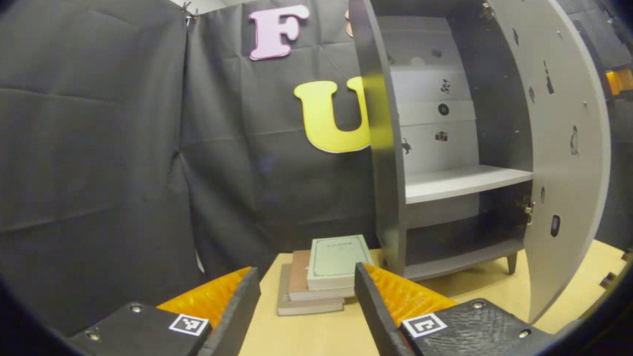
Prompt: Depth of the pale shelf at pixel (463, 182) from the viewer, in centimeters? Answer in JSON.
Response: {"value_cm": 49.3}

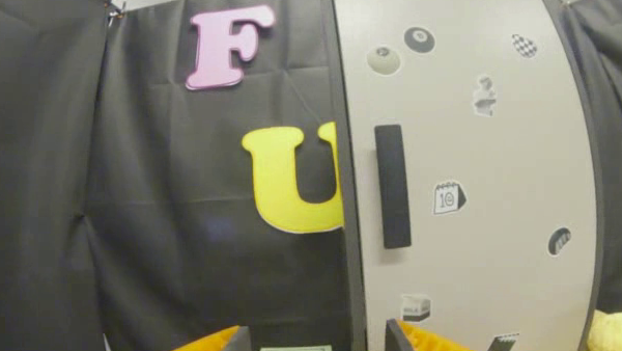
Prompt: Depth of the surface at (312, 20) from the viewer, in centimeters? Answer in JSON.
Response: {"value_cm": 103.4}

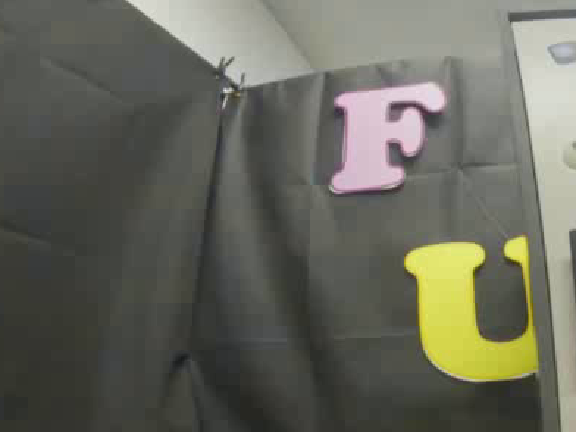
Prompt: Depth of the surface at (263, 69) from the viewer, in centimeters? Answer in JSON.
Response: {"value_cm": 242.1}

